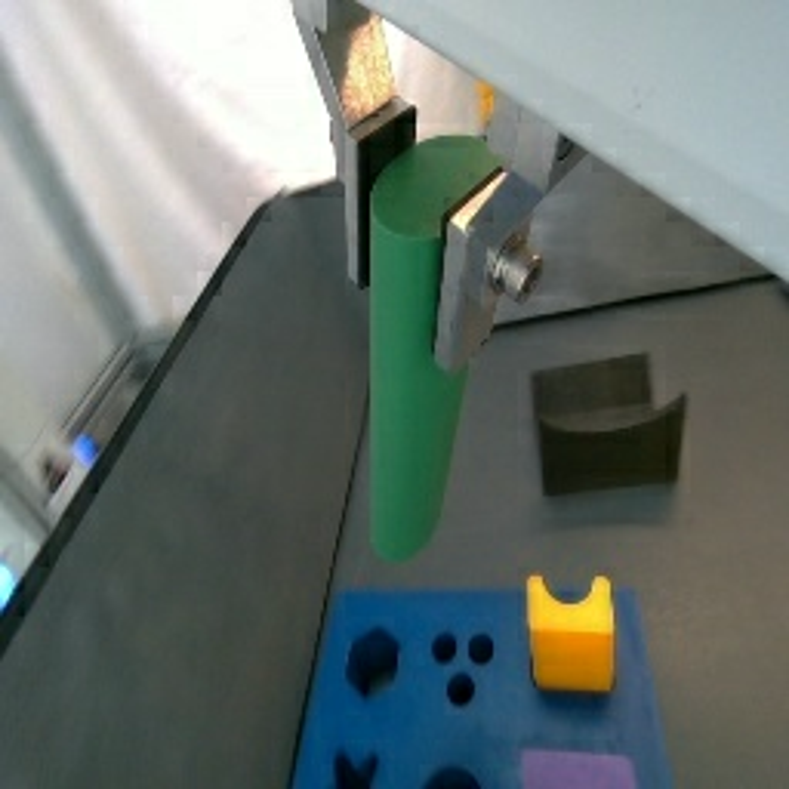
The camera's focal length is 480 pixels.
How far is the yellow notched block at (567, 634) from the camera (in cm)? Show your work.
True size: about 4.5 cm
Edge pixels: (531, 634), (611, 634)
Size in pixels = 611 - 531 = 80 px
Depth = focal length * true size / size in pixels = 480 * 4.5 / 80 = 27.0 cm
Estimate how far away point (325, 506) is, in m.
0.510
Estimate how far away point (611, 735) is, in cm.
29.0
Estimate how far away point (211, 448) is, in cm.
46.2
